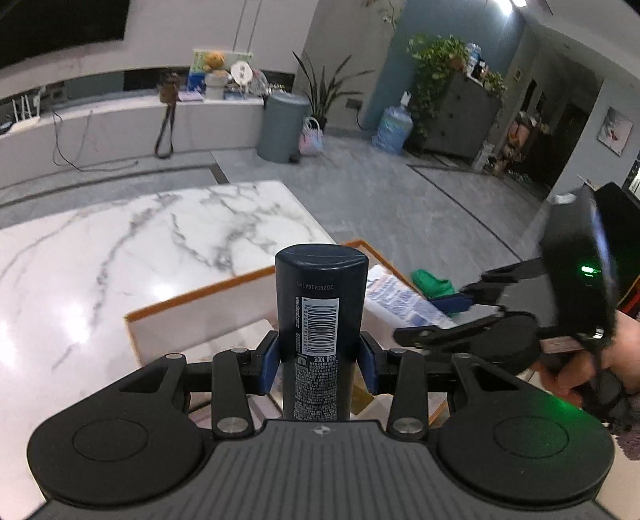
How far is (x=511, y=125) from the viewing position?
3501mm

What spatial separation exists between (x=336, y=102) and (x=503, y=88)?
219.0 centimetres

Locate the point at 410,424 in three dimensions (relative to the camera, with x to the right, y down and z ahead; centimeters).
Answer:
(2.1, 3.7, 6.1)

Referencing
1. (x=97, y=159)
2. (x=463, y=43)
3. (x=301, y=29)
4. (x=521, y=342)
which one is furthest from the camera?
(x=463, y=43)

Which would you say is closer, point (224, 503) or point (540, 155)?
point (224, 503)

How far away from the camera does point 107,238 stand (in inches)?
16.38

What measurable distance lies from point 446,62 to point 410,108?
58.3 centimetres

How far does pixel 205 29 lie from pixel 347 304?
195.3 centimetres

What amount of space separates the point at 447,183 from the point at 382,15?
1.557m

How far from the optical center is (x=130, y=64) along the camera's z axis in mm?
1161

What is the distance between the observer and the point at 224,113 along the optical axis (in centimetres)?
153.2

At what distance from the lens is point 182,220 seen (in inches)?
19.73

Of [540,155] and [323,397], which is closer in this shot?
[323,397]

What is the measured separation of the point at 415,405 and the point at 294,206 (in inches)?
23.40

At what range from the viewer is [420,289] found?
1204 mm

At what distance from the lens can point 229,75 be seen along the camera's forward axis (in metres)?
1.507

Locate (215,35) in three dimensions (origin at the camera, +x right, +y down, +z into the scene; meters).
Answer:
(-0.638, -1.401, 1.318)

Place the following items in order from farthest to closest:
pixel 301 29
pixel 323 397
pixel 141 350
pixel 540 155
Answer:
pixel 540 155, pixel 301 29, pixel 141 350, pixel 323 397

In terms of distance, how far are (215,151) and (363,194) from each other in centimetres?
94.4

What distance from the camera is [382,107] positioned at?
93.59 inches

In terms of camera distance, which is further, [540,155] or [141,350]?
[540,155]

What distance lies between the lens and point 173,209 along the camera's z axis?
20.41 inches

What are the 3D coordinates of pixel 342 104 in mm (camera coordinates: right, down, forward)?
(176, -1347, 2217)
